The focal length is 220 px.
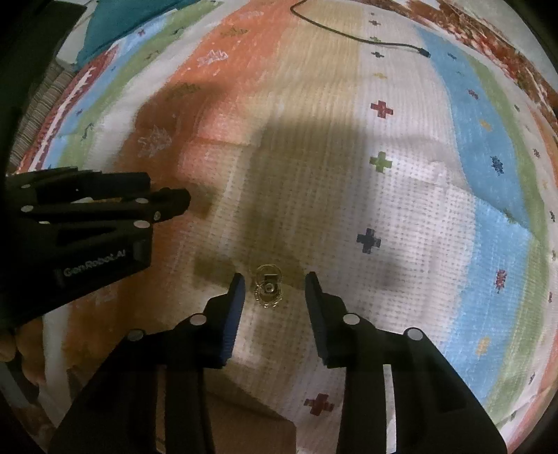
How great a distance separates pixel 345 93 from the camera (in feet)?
0.501

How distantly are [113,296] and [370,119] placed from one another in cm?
24.6

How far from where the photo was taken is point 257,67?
0.563 ft

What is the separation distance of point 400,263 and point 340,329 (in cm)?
7.5

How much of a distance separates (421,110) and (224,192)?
0.190 m

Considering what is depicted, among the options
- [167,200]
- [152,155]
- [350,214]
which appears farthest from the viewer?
[152,155]

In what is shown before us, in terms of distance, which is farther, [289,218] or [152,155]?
[152,155]

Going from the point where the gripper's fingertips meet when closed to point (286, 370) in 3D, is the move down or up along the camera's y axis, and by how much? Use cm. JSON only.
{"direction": "down", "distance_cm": 5.2}

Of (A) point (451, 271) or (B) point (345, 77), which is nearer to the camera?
(A) point (451, 271)

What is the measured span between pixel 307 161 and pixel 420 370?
0.443 ft

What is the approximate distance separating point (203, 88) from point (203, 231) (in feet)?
0.478

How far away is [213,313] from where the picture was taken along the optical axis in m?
0.080

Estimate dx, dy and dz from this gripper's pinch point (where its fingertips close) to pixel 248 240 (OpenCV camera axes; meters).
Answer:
(-0.020, -0.029, 0.005)

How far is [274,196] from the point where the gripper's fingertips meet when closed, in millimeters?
58

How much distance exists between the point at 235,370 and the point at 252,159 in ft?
0.471

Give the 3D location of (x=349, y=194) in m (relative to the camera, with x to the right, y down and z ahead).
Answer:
(0.046, -0.022, 0.134)

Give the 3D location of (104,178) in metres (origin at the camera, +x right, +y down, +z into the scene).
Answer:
(-0.117, -0.034, 0.106)

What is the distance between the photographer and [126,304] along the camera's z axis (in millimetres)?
126

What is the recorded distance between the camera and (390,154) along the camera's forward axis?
0.442ft

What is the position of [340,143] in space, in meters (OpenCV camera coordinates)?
(0.045, -0.061, 0.141)

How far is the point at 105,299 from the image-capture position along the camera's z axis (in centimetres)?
12.4

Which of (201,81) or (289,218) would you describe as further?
(201,81)

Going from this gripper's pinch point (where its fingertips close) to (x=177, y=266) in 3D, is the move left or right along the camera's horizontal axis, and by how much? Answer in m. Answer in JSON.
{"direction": "left", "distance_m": 0.069}

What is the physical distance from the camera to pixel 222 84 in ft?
0.555

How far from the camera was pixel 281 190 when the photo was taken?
13.9cm

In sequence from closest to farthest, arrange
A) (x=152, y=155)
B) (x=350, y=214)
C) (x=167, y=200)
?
(x=167, y=200), (x=350, y=214), (x=152, y=155)

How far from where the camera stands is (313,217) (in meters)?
0.134
